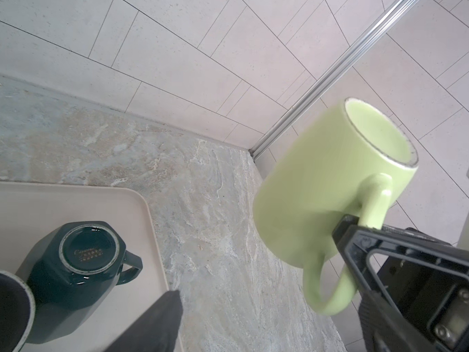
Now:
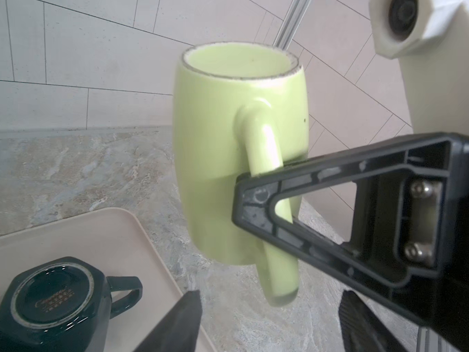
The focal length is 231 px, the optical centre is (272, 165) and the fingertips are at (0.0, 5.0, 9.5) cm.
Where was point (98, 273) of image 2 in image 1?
[122, 244]
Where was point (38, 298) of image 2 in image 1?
[78, 247]
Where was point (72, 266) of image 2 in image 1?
[107, 231]
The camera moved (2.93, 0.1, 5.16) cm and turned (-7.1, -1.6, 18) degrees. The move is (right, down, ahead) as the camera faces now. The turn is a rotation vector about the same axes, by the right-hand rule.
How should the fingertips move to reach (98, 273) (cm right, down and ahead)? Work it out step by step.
Match in image 1: (122, 244)
Lens distortion: small
Corrected for the turn = (122, 244) rotated by (7.1, 1.6, -18) degrees = (163, 251)
Parallax in x = 163 − 98 = 65 px
Pixels from centre = 163 − 272 = -109 px
Depth = (focal length × move right − pixels from centre × move ahead) ÷ parallax = (231 × 2.93 − (-109) × 5.16) ÷ 65 = (676.83 − (-562.44)) ÷ 65 = 1239.27 ÷ 65 = 19.1 cm
Right of the camera ≈ -14.5 cm
Down from the camera ≈ 8.3 cm
From the fingertips = (right, down, depth) − fingertips = (-14.5, 8.3, 19.1) − (0.0, 5.0, 9.5) = (-14.5, 3.3, 9.6) cm
Would closing now pinch that exact spot? no
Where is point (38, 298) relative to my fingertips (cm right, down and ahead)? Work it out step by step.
Match in image 1: (78, 247)
Lens distortion: small
Corrected for the turn = (78, 247) rotated by (7.1, 1.6, -18) degrees = (126, 265)
Parallax in x = 126 − 38 = 88 px
Pixels from centre = 126 − 272 = -146 px
Depth = (focal length × move right − pixels from centre × move ahead) ÷ parallax = (231 × 2.93 − (-146) × 5.16) ÷ 88 = (676.83 − (-753.36)) ÷ 88 = 1430.19 ÷ 88 = 16.3 cm
Right of the camera ≈ -16.6 cm
Down from the camera ≈ 8.8 cm
From the fingertips = (right, down, depth) − fingertips = (-16.6, 8.8, 16.3) − (0.0, 5.0, 9.5) = (-16.6, 3.8, 6.8) cm
Would closing now pinch that exact spot? no
